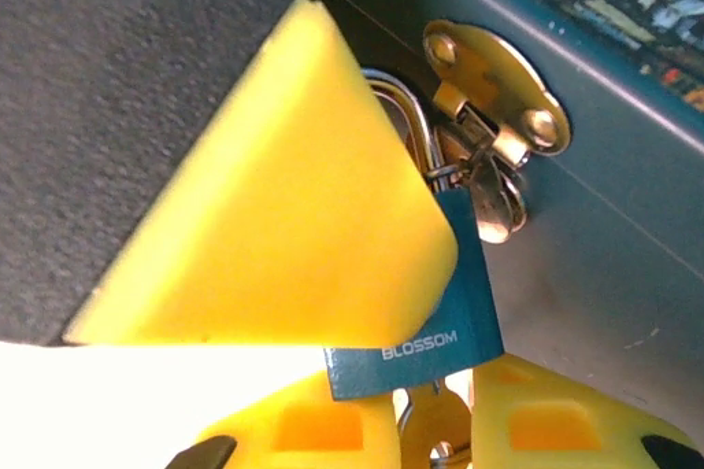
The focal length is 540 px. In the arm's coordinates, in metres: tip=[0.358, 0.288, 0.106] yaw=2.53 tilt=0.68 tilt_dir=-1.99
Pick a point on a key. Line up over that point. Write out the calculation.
Key: at (429, 447)
Where the gripper would land: (435, 377)
Gap right in the picture ≈ 0.002 m
Gap up in the picture ≈ -0.007 m
Picture right, in the arm's axes = (cos(yaw), sin(yaw)) = (cos(2.53), sin(2.53)) = (-0.819, 0.574)
Picture up, in the arm's axes = (-sin(yaw), cos(yaw)) = (-0.574, -0.819)
Move = gap right × picture right + gap up × picture up = 0.002 × (-0.819, 0.574) + (-0.007) × (-0.574, -0.819) = (0.002, 0.007) m
New position = tip + move = (0.358, 0.288) + (0.002, 0.007) = (0.360, 0.295) m
Distance to move = √(0.002² + 0.007²) = 0.007 m
Already lined up (within 0.02 m)? 0.007 < 0.02, so yes
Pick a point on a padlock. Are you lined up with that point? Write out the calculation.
Padlock: at (451, 303)
Where the gripper would land: (435, 377)
Gap right in the picture ≈ 0.006 m
Gap up in the picture ≈ 0.013 m
Picture right, in the arm's axes = (cos(yaw), sin(yaw)) = (cos(2.53), sin(2.53)) = (-0.819, 0.574)
Picture up, in the arm's axes = (-sin(yaw), cos(yaw)) = (-0.574, -0.819)
Move = gap right × picture right + gap up × picture up = 0.006 × (-0.819, 0.574) + 0.013 × (-0.574, -0.819) = (-0.012, -0.007) m
New position = tip + move = (0.358, 0.288) + (-0.012, -0.007) = (0.346, 0.281) m
Distance to move = √((-0.012)² + (-0.007)²) = 0.014 m
Lined up (within 0.02 m)? 0.014 < 0.02, so yes
